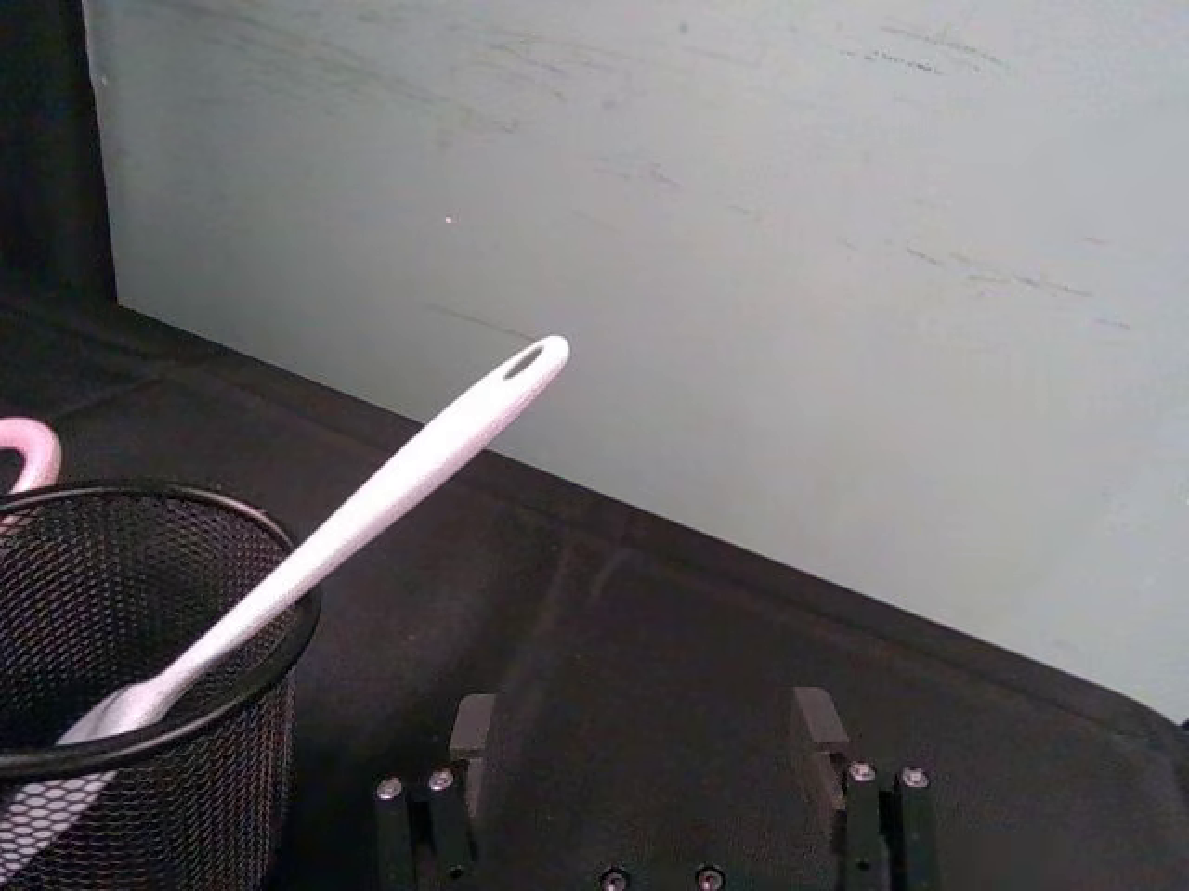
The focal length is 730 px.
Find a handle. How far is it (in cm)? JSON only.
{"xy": [493, 403], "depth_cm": 16.4}
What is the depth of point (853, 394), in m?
0.67
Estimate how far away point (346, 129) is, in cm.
70.5
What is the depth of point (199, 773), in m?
0.16
